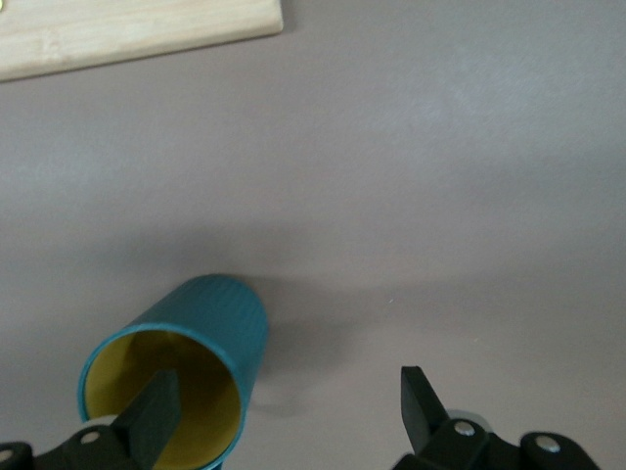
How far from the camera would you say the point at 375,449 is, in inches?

11.2 inches

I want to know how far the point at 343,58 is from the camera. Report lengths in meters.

0.241 meters

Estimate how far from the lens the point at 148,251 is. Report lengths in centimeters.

26.2 centimeters

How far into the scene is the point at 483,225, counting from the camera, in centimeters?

25.7 centimeters

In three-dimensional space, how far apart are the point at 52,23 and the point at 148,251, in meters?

0.149 meters

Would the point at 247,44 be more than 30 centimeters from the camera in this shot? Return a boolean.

False

